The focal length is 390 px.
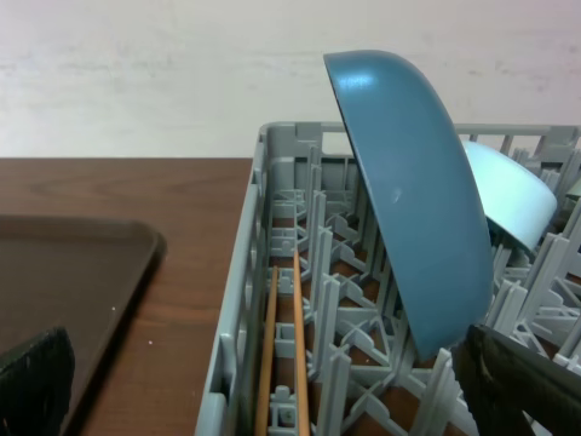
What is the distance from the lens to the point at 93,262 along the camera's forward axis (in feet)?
1.254

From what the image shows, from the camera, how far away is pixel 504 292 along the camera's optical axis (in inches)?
9.47

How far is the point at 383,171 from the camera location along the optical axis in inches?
6.84

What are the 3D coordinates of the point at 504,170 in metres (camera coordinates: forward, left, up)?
(0.325, -0.169, 0.038)

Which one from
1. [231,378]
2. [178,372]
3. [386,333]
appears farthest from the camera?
[386,333]

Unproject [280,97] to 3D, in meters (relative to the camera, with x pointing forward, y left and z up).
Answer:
(0.574, 0.016, 0.176)

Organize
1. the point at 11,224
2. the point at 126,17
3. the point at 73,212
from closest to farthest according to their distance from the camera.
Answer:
the point at 11,224, the point at 73,212, the point at 126,17

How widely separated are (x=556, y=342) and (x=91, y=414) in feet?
1.099

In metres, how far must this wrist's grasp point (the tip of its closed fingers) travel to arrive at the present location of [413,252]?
0.103

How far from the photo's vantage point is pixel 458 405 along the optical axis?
250 millimetres

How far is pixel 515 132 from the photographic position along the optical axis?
18.08 inches

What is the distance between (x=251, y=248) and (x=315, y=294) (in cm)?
7.8

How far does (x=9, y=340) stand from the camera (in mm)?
294

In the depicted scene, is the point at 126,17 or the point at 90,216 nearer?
the point at 90,216

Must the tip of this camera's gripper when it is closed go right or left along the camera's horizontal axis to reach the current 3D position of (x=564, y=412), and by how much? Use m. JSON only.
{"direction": "right", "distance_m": 0.053}

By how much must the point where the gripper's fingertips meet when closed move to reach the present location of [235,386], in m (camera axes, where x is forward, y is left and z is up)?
(0.095, 0.019, -0.048)

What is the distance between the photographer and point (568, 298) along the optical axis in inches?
13.61

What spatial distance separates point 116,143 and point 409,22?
460 mm

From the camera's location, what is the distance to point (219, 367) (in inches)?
6.96

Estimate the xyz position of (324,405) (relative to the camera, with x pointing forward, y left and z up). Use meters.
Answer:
(0.206, -0.017, -0.097)

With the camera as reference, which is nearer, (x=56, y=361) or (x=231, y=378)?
(x=56, y=361)

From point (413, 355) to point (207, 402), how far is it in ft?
0.505

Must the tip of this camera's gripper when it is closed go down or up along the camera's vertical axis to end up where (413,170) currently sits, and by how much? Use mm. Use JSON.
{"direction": "up", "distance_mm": 55}

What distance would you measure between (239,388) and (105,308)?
189 millimetres

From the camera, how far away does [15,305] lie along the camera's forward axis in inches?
12.81

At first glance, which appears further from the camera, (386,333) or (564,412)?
(386,333)

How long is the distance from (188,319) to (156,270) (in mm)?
77
